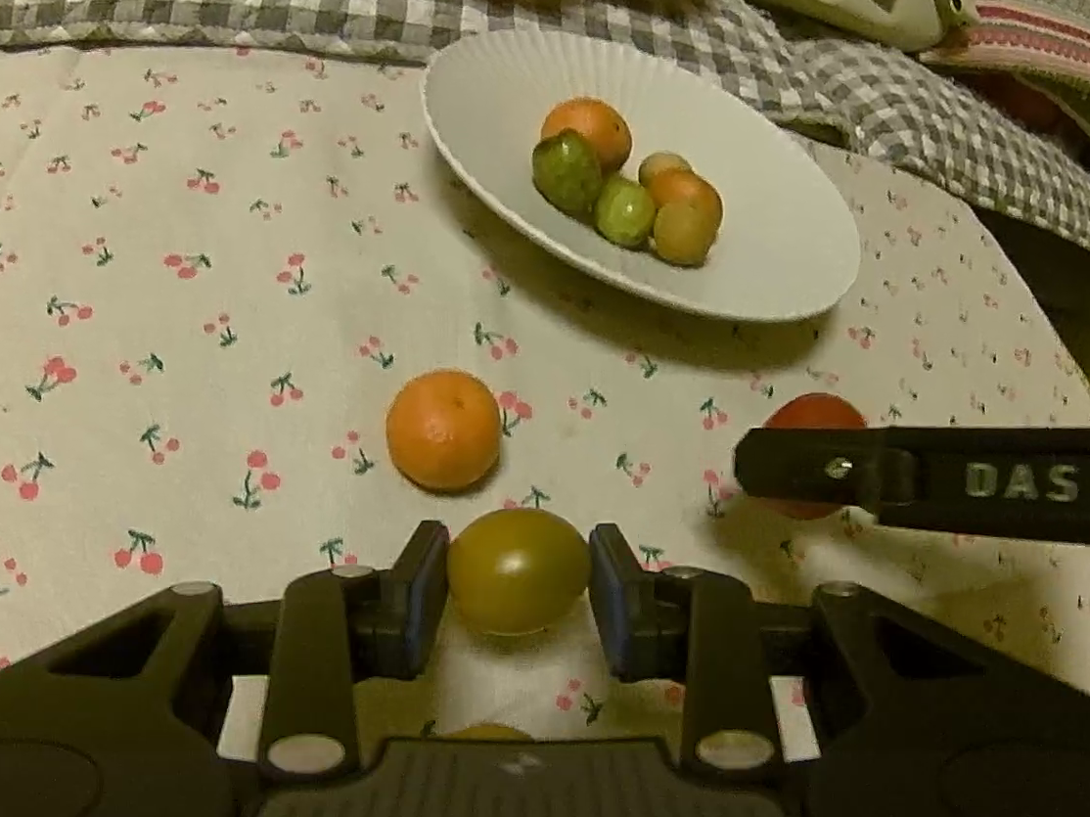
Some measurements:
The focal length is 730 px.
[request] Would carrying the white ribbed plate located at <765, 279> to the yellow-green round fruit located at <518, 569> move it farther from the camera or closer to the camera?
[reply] closer
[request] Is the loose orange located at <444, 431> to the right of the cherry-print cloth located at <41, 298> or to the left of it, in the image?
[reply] right
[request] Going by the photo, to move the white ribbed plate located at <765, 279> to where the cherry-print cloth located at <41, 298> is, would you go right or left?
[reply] left
